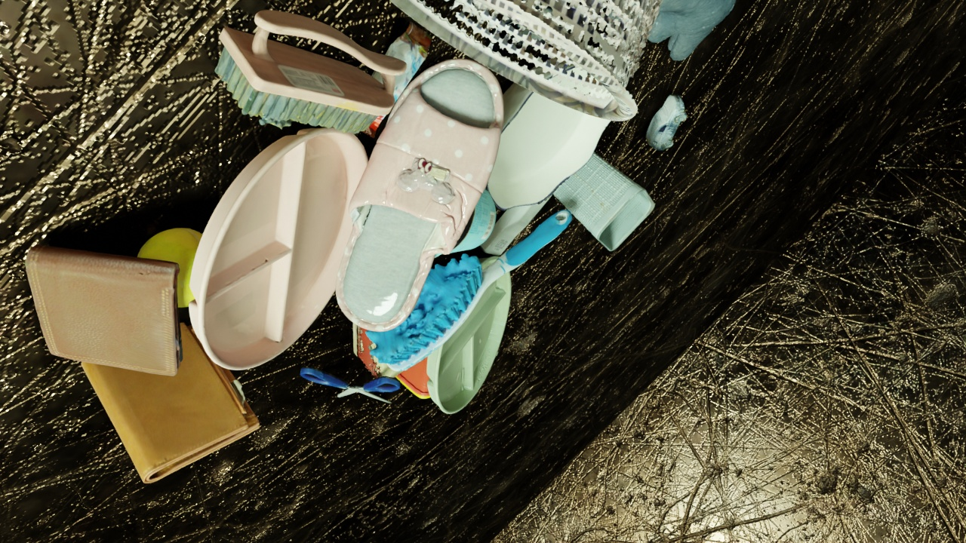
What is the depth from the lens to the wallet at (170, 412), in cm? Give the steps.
Opposite edges: (88, 363), (150, 483)
Actual size parallel to the image plane ≈ 12.1 cm
Apparent size = √((150 − 88)² + (483 − 363)²) = 135 px
Focal length ≈ 690 px
Distance from the camera = focal length × actual size / apparent size = 690 × 12.1 / 135 = 61.8 cm
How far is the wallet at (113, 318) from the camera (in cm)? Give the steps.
Opposite edges: (35, 308), (177, 308)
Actual size parallel to the image plane ≈ 11.0 cm
Apparent size = 177 − 35 = 142 px
Distance from the camera = focal length × actual size / apparent size = 690 × 11.0 / 142 = 53.5 cm
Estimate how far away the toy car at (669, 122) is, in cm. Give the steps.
Opposite edges: (680, 96), (653, 148)
Actual size parallel to the image plane ≈ 8.6 cm
Apparent size = √((680 − 653)² + (148 − 96)²) = 59 px
Distance from the camera = focal length × actual size / apparent size = 690 × 8.6 / 59 = 100.6 cm
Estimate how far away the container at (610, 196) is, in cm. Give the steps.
Opposite edges: (577, 170), (635, 228)
Actual size parallel to the image plane ≈ 11.4 cm
Apparent size = √((635 − 577)² + (228 − 170)²) = 82 px
Distance from the camera = focal length × actual size / apparent size = 690 × 11.4 / 82 = 95.9 cm
